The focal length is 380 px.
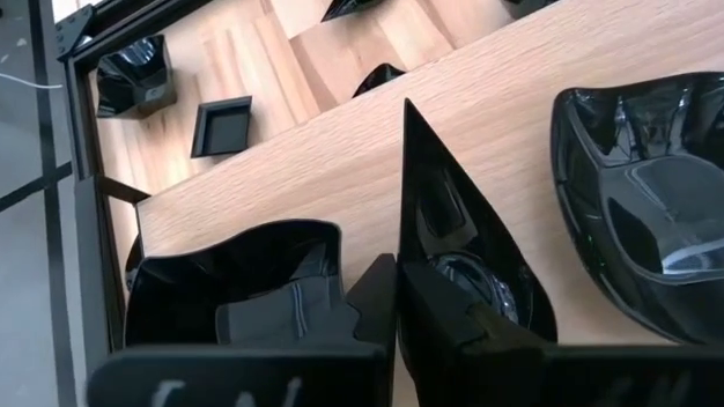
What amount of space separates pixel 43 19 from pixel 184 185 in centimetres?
258.1

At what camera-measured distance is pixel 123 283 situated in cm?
15.7

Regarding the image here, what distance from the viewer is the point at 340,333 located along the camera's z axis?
61 millimetres

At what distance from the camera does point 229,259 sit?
0.150 metres

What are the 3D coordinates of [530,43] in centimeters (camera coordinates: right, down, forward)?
(7.3, -7.0, 16.2)

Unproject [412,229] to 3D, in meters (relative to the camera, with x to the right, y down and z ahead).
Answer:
(0.014, 0.007, 0.102)

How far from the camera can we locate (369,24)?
15.04 inches

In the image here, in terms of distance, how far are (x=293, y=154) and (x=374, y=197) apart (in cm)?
4.8

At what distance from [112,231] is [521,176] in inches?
6.94

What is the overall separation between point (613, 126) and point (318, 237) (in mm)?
113

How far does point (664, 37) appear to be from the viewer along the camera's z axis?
0.147 meters

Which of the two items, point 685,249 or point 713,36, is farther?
point 713,36

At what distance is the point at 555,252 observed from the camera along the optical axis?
0.437 ft

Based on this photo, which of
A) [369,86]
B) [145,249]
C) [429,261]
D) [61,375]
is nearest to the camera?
[429,261]

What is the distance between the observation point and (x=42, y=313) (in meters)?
1.434

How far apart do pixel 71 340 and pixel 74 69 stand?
1346 millimetres

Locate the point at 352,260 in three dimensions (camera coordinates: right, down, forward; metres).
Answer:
(-0.004, 0.024, 0.156)

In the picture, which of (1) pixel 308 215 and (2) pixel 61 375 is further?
(2) pixel 61 375

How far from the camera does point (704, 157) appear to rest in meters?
0.118

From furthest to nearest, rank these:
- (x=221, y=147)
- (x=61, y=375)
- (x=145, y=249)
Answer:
(x=61, y=375)
(x=221, y=147)
(x=145, y=249)

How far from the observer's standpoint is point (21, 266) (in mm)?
1532

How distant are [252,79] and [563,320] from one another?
0.371m
